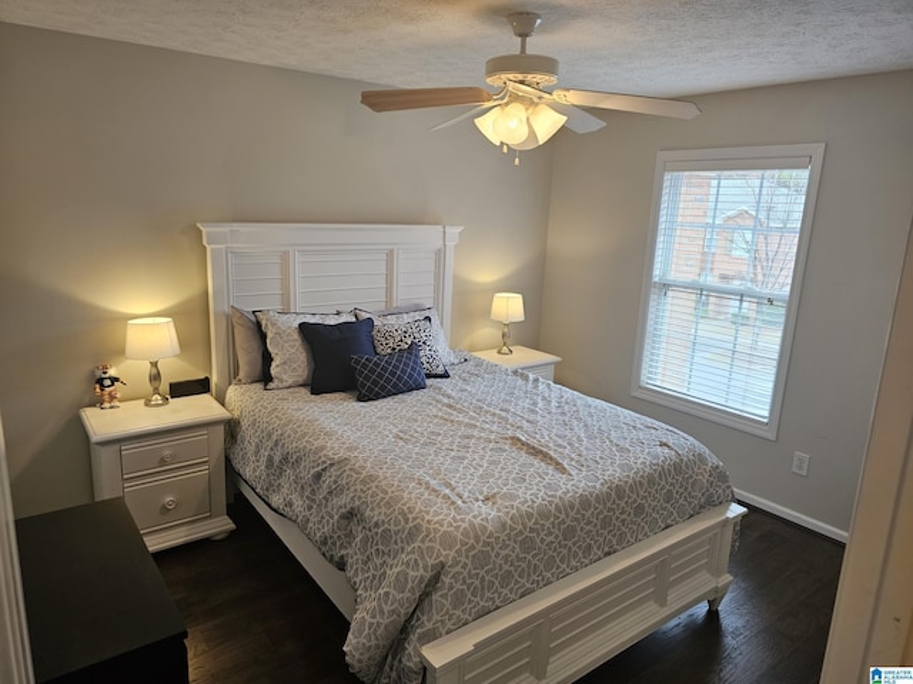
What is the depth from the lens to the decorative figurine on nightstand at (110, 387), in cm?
301.0
